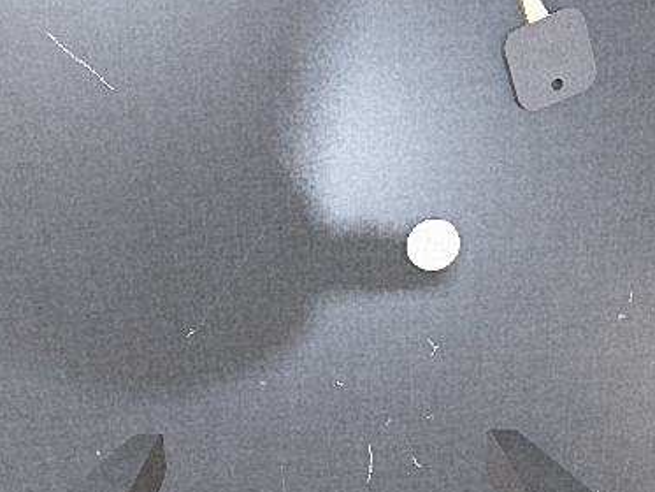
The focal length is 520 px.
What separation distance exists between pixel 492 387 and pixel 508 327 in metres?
0.027

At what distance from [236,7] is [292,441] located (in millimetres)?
167

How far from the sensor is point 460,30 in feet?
0.590

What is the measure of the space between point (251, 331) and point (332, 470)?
0.073 meters

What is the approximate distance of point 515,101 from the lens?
18.6cm

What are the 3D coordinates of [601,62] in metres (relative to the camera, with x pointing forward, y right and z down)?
(0.186, 0.095, -0.063)

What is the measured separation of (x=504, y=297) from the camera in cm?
20.6

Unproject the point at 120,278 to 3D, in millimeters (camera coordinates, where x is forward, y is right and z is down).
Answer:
(194, -77, 12)

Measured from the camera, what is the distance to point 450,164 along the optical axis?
19.1 centimetres

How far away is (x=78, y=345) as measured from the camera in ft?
0.657

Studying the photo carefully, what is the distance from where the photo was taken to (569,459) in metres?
0.228

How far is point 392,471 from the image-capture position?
0.224 m

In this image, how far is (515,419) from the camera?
22.1 centimetres
